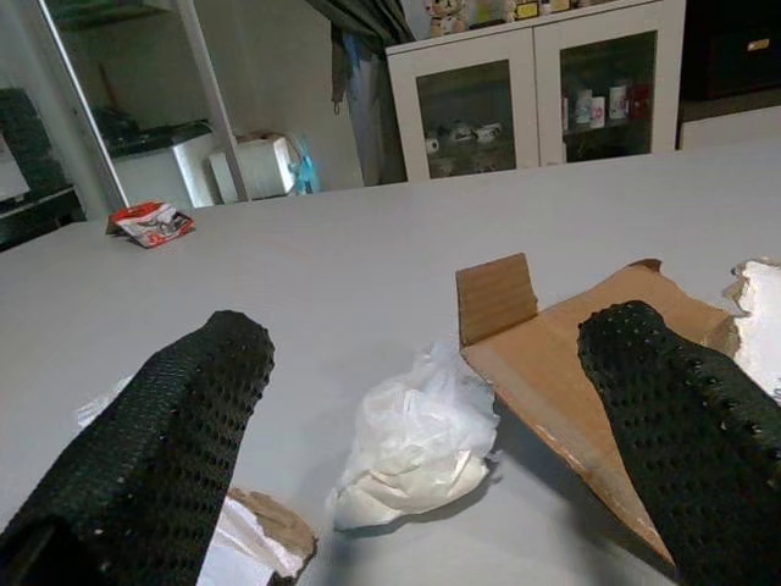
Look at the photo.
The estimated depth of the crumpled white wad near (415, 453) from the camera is 16 centimetres.
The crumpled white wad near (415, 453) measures 4 centimetres across.
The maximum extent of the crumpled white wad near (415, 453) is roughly 7 centimetres.
